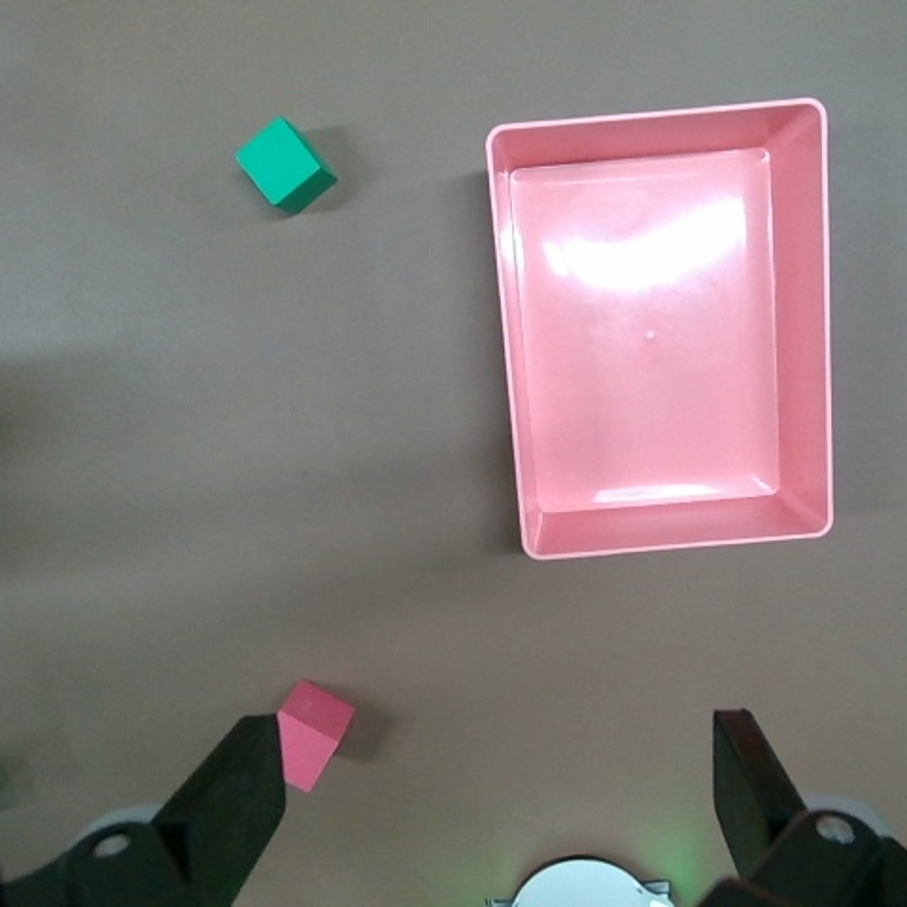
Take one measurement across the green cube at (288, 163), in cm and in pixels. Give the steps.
Real size ≈ 5.3 cm
Edge pixels: (259, 189), (311, 145)
Size in the image = √((311 − 259)² + (189 − 145)²) = 68 px
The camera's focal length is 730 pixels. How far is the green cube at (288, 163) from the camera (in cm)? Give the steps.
Depth = focal length × real size ÷ size in the image = 730 × 5.3 ÷ 68 = 56.9 cm
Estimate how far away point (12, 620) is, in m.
0.689
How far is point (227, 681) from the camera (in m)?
0.700
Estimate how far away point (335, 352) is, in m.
0.639
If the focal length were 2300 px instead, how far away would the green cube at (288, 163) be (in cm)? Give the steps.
Depth = focal length × real size ÷ size in the image = 2300 × 5.3 ÷ 68 = 179.3 cm
